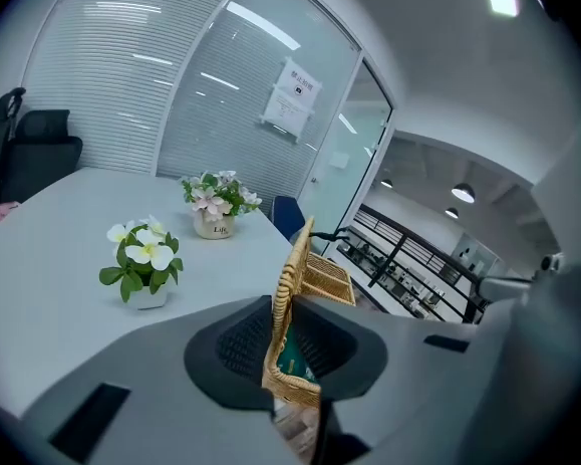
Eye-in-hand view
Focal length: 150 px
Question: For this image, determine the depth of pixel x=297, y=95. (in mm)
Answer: 794 millimetres

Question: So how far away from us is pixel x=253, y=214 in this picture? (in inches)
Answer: 27.9 inches

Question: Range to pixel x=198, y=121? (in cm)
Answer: 60.2 centimetres

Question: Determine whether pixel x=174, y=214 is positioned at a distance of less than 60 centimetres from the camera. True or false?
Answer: true

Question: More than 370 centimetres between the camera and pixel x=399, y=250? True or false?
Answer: false

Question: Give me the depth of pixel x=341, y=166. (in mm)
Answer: 1941 millimetres

